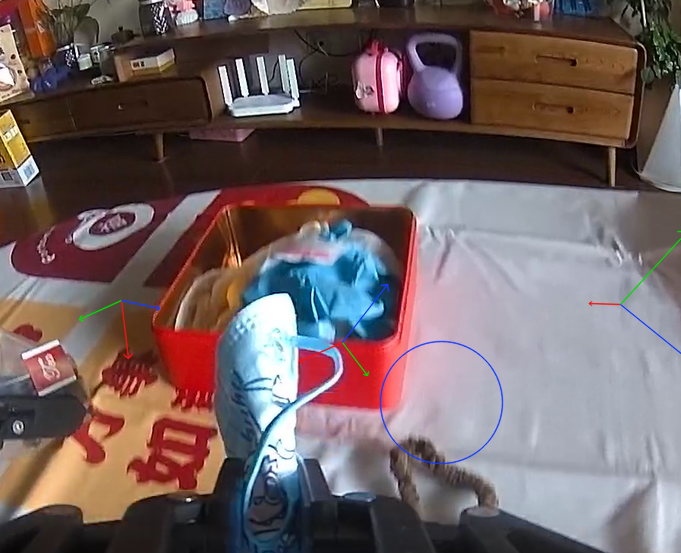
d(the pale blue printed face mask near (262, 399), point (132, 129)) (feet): 6.6
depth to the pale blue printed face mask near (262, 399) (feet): 0.4
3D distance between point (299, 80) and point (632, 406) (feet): 6.0
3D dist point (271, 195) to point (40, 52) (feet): 6.6
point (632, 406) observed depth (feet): 1.2
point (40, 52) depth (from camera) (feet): 6.7
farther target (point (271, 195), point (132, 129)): point (132, 129)
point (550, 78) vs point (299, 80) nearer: point (550, 78)
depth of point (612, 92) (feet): 4.8
